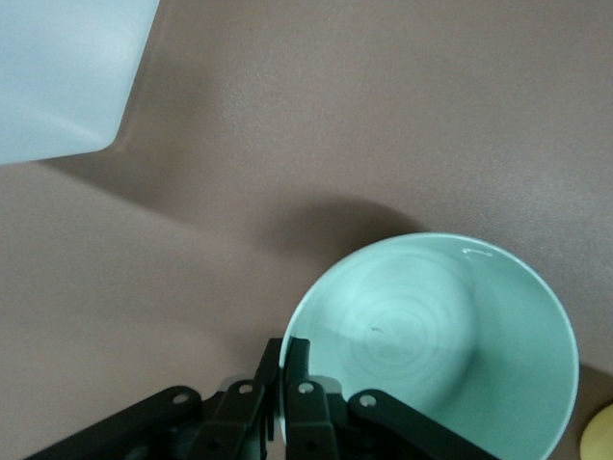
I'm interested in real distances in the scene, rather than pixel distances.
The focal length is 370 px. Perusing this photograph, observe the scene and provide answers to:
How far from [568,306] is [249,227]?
0.158 metres

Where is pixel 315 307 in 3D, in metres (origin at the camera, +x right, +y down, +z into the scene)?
(0.004, 0.034, 0.166)

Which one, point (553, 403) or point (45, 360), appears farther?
point (45, 360)

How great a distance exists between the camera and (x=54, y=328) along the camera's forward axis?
7.31 inches

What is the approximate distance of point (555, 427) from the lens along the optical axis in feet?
0.421

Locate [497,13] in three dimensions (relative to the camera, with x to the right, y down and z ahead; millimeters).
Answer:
(80, -90, 155)

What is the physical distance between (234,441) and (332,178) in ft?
0.374

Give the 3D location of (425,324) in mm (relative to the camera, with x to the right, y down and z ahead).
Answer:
(55, 44, 172)

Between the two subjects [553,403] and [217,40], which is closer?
[553,403]

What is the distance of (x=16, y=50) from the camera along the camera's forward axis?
110mm

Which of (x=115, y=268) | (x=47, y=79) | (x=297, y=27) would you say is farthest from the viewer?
(x=115, y=268)

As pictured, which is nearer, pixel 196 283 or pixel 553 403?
pixel 553 403

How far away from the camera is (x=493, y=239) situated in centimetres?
17.3

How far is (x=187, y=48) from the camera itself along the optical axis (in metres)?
0.161

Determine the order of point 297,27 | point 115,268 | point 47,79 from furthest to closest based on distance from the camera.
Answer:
1. point 115,268
2. point 297,27
3. point 47,79

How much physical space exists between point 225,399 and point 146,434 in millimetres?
23

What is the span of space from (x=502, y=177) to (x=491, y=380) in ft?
0.293

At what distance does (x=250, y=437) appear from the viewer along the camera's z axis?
94 millimetres

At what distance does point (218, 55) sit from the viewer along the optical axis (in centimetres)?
16.1

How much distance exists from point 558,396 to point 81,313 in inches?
8.24

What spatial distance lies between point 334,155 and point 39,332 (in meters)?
0.170

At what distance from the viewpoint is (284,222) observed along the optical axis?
0.569 ft

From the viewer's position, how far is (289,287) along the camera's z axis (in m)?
0.179
